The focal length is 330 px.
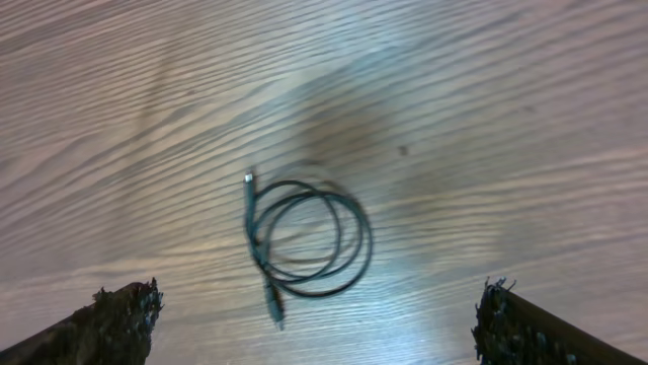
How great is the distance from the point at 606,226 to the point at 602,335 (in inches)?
4.07

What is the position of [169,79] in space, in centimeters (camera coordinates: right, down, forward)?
(-12.4, -8.3, 26.8)

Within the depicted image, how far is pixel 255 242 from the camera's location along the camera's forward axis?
29.6 centimetres

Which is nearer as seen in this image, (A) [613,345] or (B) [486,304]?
(B) [486,304]

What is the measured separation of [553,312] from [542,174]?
0.419ft

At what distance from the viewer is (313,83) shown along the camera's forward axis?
0.259 meters

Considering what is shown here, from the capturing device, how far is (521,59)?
9.46 inches

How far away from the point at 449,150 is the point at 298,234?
145 mm

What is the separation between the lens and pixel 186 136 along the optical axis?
279mm

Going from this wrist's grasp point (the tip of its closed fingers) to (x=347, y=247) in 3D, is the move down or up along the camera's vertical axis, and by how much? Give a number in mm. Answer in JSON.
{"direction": "down", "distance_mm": 24}

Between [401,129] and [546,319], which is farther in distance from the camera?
[401,129]

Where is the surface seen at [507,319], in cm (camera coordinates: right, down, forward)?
(4.7, 3.5, 8.2)

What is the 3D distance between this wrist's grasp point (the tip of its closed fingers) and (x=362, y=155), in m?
0.186

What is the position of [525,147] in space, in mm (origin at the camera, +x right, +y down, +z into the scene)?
(160, -26, 255)

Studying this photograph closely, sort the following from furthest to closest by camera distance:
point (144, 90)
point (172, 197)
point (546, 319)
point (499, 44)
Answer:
1. point (172, 197)
2. point (144, 90)
3. point (499, 44)
4. point (546, 319)

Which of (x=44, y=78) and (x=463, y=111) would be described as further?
(x=44, y=78)

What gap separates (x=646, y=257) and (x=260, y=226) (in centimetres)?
32.2

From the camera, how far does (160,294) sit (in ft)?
1.049

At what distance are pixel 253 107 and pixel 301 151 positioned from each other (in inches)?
2.06

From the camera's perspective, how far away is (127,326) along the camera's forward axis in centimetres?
8.0

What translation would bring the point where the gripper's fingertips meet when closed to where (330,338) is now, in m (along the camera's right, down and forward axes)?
(0.009, 0.116, 0.220)

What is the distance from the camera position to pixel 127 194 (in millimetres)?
297

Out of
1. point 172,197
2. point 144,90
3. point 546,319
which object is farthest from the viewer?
point 172,197

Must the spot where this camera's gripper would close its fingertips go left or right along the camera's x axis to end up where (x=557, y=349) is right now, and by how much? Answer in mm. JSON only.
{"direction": "right", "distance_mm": 48}

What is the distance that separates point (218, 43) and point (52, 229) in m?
0.243

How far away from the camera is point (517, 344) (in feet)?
0.257

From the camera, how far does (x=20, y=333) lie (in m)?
0.348
